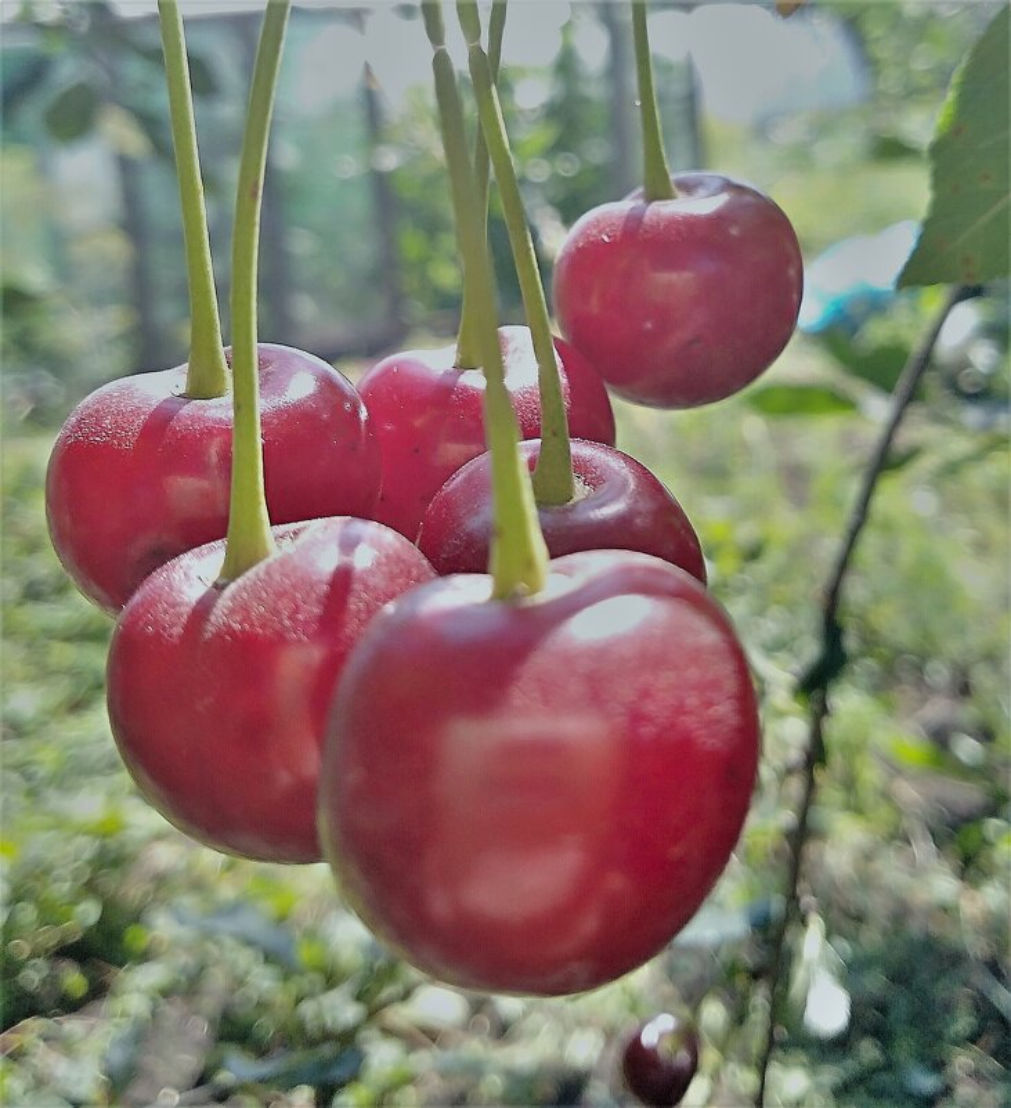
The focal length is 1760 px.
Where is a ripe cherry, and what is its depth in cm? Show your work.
Position in the image: (540, 771)
Opposite edges: (374, 928), (714, 605)
Span in the image = sqrt((714 - 374)^2 + (928 - 605)^2) = 469 px
True span: about 2.6 cm
Depth = focal length * true span / span in the image = 1760 * 2.6 / 469 = 9.8 cm
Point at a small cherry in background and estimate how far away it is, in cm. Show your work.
Position in the image: (567, 524)
Opposite edges: (426, 516), (683, 511)
Span in the image = sqrt((683 - 426)^2 + (516 - 511)^2) = 257 px
True span: about 1.6 cm
Depth = focal length * true span / span in the image = 1760 * 1.6 / 257 = 11.0 cm
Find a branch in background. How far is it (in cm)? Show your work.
Position in the image: (833, 668)
Opposite edges: (755, 1105), (960, 287)
Span in the image = sqrt((960 - 755)^2 + (1105 - 287)^2) = 843 px
True span: about 8.5 cm
Depth = focal length * true span / span in the image = 1760 * 8.5 / 843 = 17.7 cm
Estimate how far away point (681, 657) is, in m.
0.098
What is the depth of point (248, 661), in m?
0.102
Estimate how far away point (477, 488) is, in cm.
10.8
